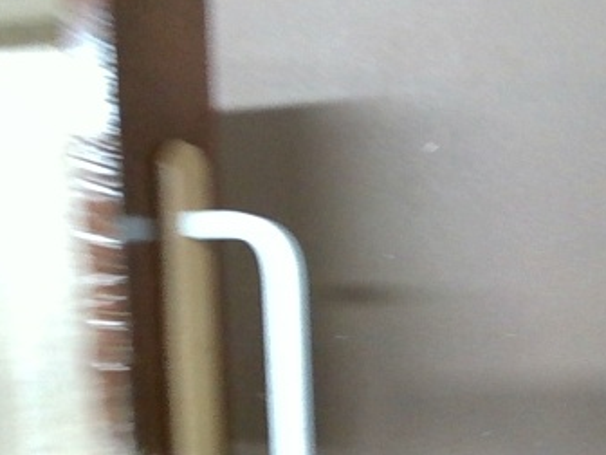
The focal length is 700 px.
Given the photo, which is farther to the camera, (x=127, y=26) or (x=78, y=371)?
(x=78, y=371)

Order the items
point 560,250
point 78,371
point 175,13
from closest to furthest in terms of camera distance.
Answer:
point 175,13, point 78,371, point 560,250

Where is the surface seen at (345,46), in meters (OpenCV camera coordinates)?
(0.021, -0.087, 0.343)

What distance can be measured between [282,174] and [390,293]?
0.261ft

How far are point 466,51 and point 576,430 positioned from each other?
186mm

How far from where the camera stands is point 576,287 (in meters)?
0.314

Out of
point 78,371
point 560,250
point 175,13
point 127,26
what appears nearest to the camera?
point 127,26

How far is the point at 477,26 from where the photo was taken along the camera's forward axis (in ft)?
1.072

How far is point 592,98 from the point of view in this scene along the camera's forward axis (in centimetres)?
31.3

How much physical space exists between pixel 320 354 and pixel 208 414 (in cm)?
15.0

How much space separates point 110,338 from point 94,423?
0.074 ft

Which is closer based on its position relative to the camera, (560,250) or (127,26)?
(127,26)

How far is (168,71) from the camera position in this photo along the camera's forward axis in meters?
0.202

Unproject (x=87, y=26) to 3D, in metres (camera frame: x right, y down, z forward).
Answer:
(-0.052, -0.048, 0.176)

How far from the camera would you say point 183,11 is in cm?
21.2

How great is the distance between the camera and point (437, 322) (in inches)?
13.03

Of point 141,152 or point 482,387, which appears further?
point 482,387

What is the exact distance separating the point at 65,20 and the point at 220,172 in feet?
0.601

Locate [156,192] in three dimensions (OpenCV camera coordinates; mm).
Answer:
(-39, -9, 192)

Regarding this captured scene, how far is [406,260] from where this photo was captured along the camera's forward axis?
0.335m

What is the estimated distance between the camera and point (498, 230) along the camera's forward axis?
1.062 ft

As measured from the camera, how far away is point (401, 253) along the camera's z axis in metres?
0.335

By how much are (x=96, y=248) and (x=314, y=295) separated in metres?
0.181
